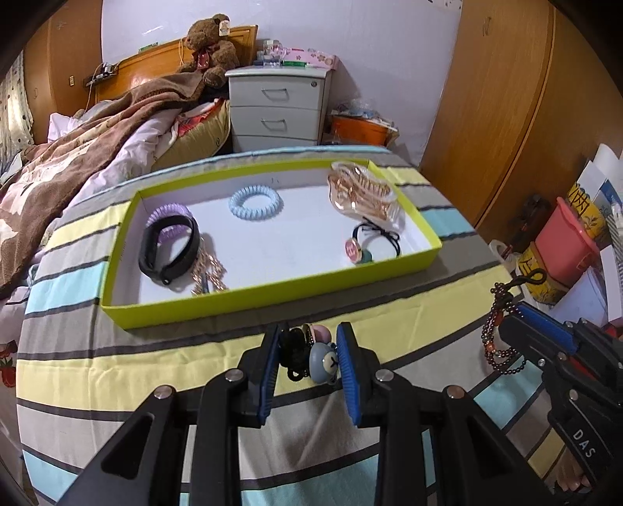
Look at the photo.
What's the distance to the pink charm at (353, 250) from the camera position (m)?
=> 0.197 meters
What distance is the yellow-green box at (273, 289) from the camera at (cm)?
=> 15.5 centimeters
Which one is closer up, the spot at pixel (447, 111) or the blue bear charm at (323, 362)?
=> the blue bear charm at (323, 362)
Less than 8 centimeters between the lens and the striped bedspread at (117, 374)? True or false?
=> false
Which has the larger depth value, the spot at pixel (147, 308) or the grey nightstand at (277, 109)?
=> the grey nightstand at (277, 109)
